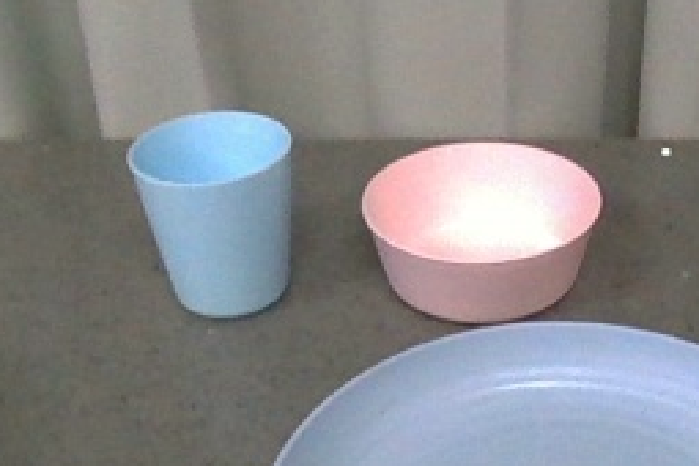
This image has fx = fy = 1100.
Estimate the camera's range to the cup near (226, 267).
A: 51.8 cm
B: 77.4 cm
A
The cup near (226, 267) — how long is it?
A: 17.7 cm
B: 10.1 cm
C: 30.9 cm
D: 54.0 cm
B
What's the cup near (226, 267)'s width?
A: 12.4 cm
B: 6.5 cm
B
